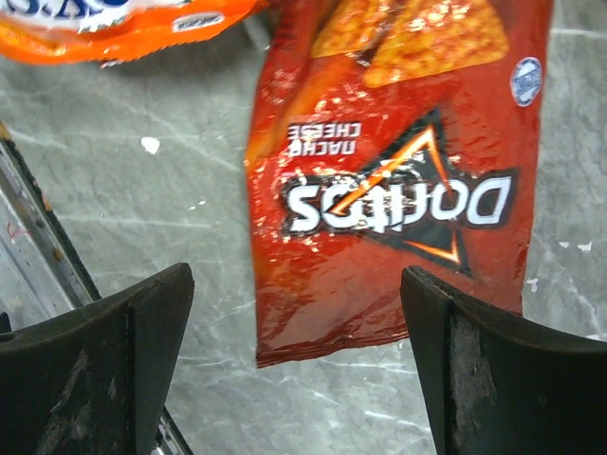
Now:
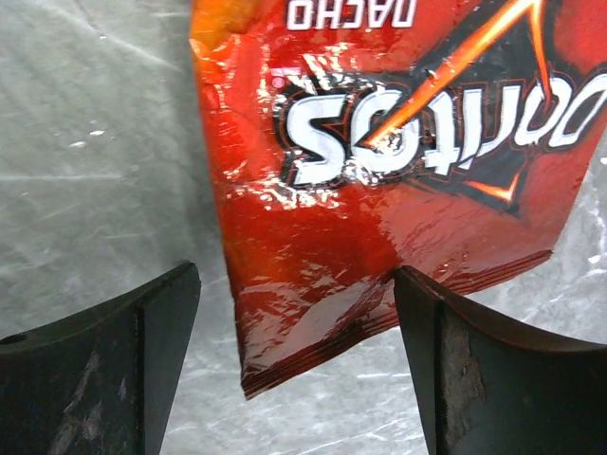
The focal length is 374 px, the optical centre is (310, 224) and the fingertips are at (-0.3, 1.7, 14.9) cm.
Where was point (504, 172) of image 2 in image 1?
[438, 238]
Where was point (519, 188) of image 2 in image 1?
[462, 253]
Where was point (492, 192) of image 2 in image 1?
[435, 253]
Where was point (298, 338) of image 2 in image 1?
[296, 332]
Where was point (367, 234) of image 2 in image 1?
[334, 265]
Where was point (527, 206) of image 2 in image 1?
[478, 269]
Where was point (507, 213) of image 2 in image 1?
[460, 272]
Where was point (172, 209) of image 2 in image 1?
[234, 248]
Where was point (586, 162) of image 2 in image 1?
[527, 240]
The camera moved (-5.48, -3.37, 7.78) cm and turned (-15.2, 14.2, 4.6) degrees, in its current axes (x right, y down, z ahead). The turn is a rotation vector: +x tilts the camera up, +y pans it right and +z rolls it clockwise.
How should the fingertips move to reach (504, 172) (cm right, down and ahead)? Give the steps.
Same point in image 1: (438, 238)
Lens distortion: small
Without the rotation = (438, 238) rotated by (15.2, -14.2, -4.6) degrees = (339, 132)
Disparity in x = 339 - 504 = -165 px
Pixels from centre = 339 - 310 = 29 px
Depth = (focal length · move right - pixels from centre · move ahead) / disparity = (374 · (-5.48) - 29 · 7.78) / (-165) = (-2049.52 - 225.62) / (-165) = -2275.14 / (-165) = 13.8 cm
Right of the camera = (x - centre x) · depth / focal length = (504 - 310) · 13.8 / 374 = 7.2 cm
Down from the camera = (y - centre y) · depth / focal length = (172 - 224) · 13.8 / 374 = -1.9 cm
From the fingertips = (right, down, depth) - fingertips = (7.2, -1.9, 13.8) - (-0.3, 1.7, 14.9) = (7.5, -3.6, -1.1) cm
Between the fingers? no
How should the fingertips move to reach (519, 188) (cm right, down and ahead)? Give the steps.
Same point in image 1: (462, 253)
Lens distortion: small
Without the rotation = (462, 253) rotated by (15.2, -14.2, -4.6) degrees = (361, 146)
Disparity in x = 361 - 519 = -158 px
Pixels from centre = 361 - 310 = 51 px
Depth = (focal length · move right - pixels from centre · move ahead) / disparity = (374 · (-5.48) - 51 · 7.78) / (-158) = (-2049.52 - 396.78) / (-158) = -2446.3 / (-158) = 15.5 cm
Right of the camera = (x - centre x) · depth / focal length = (519 - 310) · 15.5 / 374 = 8.7 cm
Down from the camera = (y - centre y) · depth / focal length = (188 - 224) · 15.5 / 374 = -1.5 cm
From the fingertips = (right, down, depth) - fingertips = (8.7, -1.5, 15.5) - (-0.3, 1.7, 14.9) = (9.0, -3.2, 0.6) cm
Between the fingers? no
